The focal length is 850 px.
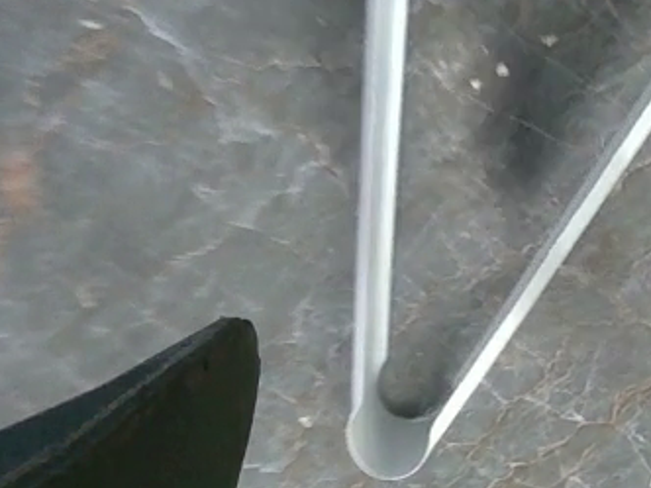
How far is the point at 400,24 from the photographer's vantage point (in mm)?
204

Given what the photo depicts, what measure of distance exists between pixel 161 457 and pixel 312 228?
4.84 inches

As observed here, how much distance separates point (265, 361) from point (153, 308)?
35 mm

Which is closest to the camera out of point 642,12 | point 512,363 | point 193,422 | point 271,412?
point 193,422

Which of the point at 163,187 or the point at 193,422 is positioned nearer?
the point at 193,422

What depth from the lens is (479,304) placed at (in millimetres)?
231

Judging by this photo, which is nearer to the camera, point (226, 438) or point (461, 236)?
point (226, 438)

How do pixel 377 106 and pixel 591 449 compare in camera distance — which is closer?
pixel 377 106

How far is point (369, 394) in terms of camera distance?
0.811ft

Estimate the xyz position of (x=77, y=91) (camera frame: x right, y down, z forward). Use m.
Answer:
(-0.061, -0.039, 0.233)

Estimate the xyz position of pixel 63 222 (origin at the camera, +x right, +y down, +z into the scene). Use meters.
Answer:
(-0.069, -0.006, 0.251)

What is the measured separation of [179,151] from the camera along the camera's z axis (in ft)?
0.766

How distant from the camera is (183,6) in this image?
0.710ft

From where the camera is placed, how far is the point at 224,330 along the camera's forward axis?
0.467 ft

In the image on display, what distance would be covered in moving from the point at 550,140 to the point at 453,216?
0.033m

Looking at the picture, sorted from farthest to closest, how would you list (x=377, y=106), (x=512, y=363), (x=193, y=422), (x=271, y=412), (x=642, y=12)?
(x=271, y=412), (x=512, y=363), (x=377, y=106), (x=642, y=12), (x=193, y=422)

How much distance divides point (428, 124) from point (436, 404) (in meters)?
0.085

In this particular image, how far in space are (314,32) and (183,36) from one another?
0.108ft

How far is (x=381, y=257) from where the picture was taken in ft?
0.761

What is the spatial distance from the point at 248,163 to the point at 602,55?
95 millimetres

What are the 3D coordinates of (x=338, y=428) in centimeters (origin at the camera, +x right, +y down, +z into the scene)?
(0.5, 5.5, 26.0)

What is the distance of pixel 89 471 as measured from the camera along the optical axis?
0.098 m

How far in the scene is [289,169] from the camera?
8.97 inches
